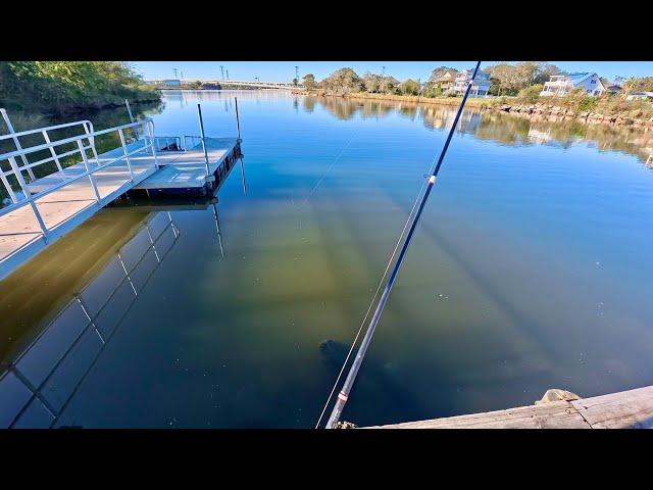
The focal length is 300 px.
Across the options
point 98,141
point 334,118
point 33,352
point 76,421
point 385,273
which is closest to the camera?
point 76,421

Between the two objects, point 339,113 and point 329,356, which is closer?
point 329,356

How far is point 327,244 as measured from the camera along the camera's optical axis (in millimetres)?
7820

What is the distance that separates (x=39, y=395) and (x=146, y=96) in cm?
5605

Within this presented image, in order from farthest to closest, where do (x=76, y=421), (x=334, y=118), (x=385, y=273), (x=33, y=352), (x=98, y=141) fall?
(x=334, y=118) → (x=98, y=141) → (x=385, y=273) → (x=33, y=352) → (x=76, y=421)

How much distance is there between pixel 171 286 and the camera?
6145 millimetres

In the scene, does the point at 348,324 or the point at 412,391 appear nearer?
the point at 412,391

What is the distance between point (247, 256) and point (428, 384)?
4.72 m

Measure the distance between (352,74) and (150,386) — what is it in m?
84.0

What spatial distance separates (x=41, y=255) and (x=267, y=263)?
514 cm

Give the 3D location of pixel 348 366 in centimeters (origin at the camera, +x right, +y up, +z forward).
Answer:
(33, -186, 461)

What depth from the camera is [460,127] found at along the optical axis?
27.0 meters

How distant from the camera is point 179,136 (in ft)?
47.1

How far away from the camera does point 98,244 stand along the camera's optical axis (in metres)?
7.61

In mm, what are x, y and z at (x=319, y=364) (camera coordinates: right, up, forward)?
(-101, -1827, 4602)

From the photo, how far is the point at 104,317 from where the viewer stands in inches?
213

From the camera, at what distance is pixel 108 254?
7.21 m

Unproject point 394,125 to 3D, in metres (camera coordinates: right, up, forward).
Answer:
(6.18, 10.91, 27.48)

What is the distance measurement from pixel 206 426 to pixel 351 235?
5.60 m

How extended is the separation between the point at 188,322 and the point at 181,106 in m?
44.6

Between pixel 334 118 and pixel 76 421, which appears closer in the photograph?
pixel 76 421

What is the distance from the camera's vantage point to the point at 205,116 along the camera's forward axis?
3009 cm

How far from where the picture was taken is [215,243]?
7824mm
